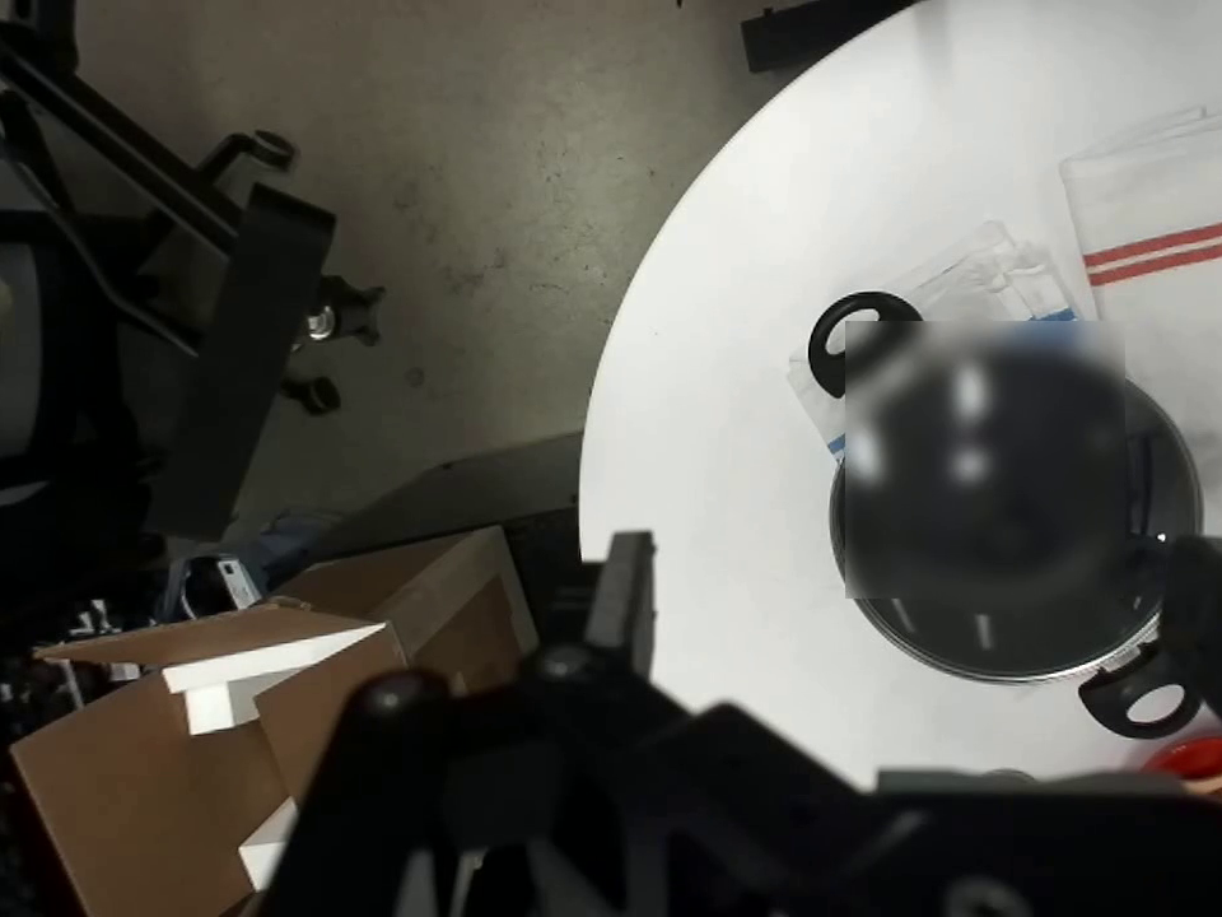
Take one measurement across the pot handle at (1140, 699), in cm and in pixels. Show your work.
True span ≈ 6.3 cm
Endpoints: (1117, 670), (1168, 734)
Span in the image = sqrt((1168 - 1117)^2 + (734 - 670)^2) = 82 px
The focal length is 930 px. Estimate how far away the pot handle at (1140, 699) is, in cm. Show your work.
Depth = focal length * true span / span in the image = 930 * 6.3 / 82 = 71.5 cm
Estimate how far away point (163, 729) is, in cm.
94.8
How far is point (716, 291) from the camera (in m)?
0.781
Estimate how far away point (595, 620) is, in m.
0.127
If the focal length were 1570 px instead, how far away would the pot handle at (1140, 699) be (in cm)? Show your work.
Depth = focal length * true span / span in the image = 1570 * 6.3 / 82 = 120.6 cm
